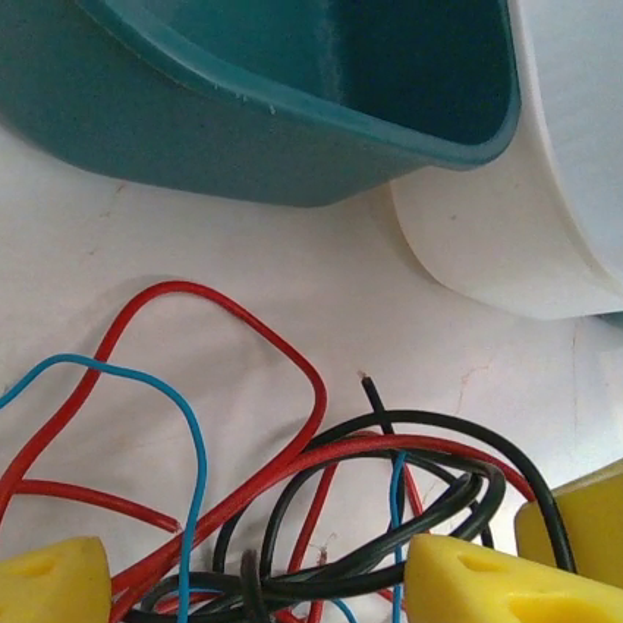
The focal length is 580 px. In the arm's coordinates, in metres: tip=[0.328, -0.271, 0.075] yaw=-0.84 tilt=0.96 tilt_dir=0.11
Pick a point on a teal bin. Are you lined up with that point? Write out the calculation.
Teal bin: at (267, 101)
Where the gripper would land if it went straight down: (173, 557)
Error right in the image: about -0.006 m (measured parallel to the ground, though from here the point appears right of the landing spot)
Error up in the image: about 0.080 m
Image right, in the arm's axes = (cos(yaw), sin(yaw)) = (cos(-0.84), sin(-0.84)) = (0.667, -0.745)
Image up, in the arm's axes = (-sin(yaw), cos(yaw)) = (0.745, 0.667)
Move = error right * image right + error up * image up = -0.006 * (0.667, -0.745) + 0.080 * (0.745, 0.667) = (0.056, 0.058) m
Target = tip + move = (0.328, -0.271) + (0.056, 0.058) = (0.384, -0.213) m
Distance to move = sqrt(0.056^2 + 0.058^2) = 0.081 m
Lined up (within 0.02 m)? 0.081 >= 0.02, so no
